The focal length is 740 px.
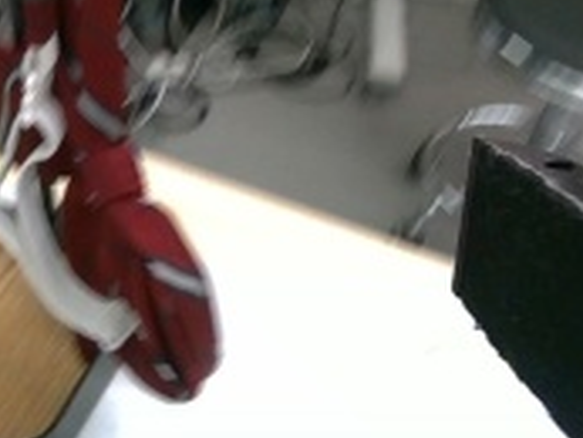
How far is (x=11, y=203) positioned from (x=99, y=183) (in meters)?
0.03

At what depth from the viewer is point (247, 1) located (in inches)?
67.29

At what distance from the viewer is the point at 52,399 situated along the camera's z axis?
10.60 inches

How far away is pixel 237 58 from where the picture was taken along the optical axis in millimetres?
1634

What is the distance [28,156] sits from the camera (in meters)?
0.21

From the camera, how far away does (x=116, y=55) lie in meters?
0.19

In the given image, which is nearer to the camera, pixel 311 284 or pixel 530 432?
pixel 530 432

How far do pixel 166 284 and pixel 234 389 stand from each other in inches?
4.27

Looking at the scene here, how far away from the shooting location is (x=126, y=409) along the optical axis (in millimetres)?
283

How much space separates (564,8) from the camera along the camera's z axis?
1.05 metres

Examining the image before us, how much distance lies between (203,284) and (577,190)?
0.13 metres

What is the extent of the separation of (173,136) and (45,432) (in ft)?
3.98

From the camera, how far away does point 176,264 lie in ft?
0.67

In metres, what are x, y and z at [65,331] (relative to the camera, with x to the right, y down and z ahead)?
(-0.091, 0.046, 0.289)

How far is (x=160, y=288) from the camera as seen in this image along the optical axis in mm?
202

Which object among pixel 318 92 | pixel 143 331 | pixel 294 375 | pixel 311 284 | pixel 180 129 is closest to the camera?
pixel 143 331

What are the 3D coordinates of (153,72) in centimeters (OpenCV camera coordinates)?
(-29.3, -31.2, 152.2)

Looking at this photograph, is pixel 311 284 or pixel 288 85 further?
pixel 288 85

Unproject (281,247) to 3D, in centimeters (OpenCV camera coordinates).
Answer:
(-0.7, 1.4, 37.7)

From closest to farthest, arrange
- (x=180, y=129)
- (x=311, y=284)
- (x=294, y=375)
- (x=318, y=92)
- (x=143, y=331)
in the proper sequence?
(x=143, y=331), (x=294, y=375), (x=311, y=284), (x=180, y=129), (x=318, y=92)

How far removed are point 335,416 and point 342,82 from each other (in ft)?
4.51

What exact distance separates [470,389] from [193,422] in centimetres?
11.2
